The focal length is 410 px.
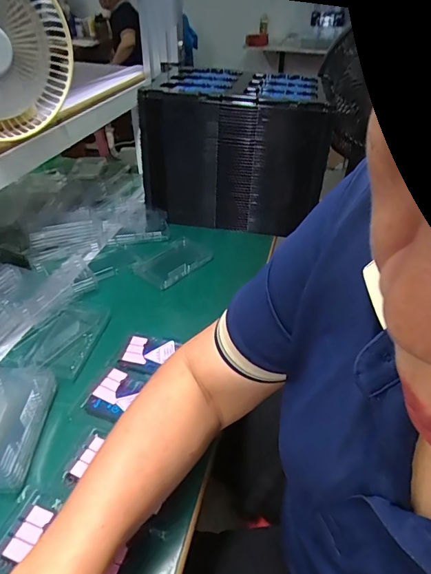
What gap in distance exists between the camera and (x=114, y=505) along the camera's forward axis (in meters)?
0.30

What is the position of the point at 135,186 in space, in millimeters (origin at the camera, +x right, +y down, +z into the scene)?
(-184, -229, 932)

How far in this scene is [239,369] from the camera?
0.35 meters

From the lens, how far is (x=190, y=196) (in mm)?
810

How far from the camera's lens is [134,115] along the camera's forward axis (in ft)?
2.88

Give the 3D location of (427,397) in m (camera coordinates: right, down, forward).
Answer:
(0.047, 0.024, 0.090)

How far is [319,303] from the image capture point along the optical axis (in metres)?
0.28

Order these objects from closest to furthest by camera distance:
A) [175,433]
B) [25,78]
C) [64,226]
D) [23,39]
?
[175,433] < [23,39] < [25,78] < [64,226]

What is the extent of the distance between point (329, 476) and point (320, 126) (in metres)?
0.56

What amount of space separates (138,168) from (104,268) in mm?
362

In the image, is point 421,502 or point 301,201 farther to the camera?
point 301,201

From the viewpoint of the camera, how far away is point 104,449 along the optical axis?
33.4cm

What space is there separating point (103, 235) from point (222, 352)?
494 mm

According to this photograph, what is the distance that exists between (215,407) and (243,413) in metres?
0.04

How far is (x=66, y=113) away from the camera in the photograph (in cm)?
65.0

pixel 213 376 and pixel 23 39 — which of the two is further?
pixel 23 39

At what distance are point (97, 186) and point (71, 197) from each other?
8.5cm

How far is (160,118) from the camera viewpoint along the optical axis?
70.3 centimetres

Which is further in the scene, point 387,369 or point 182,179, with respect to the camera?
point 182,179

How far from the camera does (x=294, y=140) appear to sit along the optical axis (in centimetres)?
68.4

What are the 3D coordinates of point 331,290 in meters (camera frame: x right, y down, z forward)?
(0.077, 0.002, 0.271)

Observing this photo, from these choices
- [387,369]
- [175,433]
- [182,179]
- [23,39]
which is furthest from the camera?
[182,179]

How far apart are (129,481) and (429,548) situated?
0.20 m
